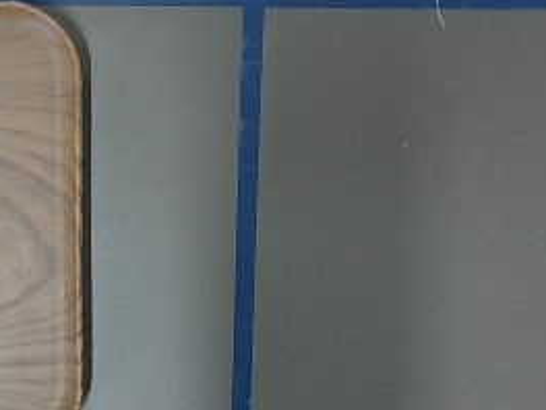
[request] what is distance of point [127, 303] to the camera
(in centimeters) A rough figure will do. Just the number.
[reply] 47
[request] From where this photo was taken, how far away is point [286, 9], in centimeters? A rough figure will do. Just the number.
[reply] 46
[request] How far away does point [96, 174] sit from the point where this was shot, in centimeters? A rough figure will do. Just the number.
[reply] 46
